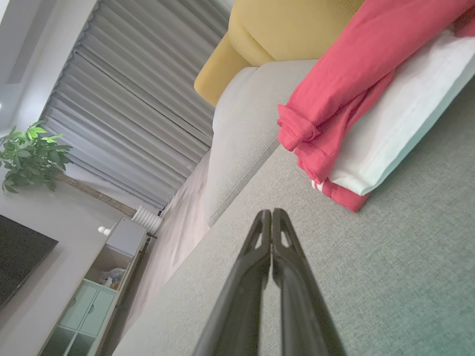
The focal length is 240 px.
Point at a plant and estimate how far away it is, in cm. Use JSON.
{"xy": [29, 157], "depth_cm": 255.0}
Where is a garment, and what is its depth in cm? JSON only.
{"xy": [369, 100], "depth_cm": 18.0}
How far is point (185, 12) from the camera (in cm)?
290.6
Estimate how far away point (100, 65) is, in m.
3.015
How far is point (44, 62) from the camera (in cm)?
287.4
